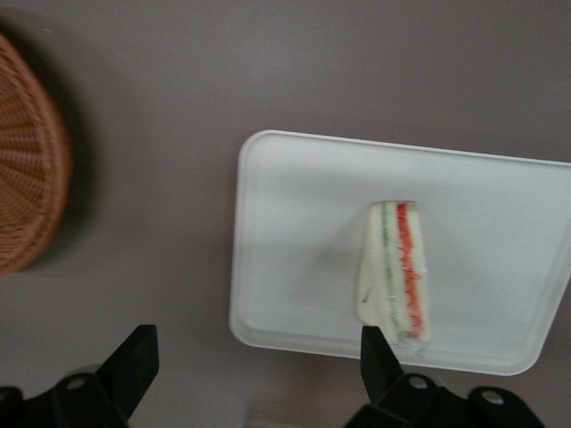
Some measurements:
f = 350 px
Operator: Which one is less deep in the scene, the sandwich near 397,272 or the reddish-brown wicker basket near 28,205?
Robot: sandwich
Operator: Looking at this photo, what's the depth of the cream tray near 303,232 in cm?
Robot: 39.6
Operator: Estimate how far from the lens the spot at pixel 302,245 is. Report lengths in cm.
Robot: 40.1
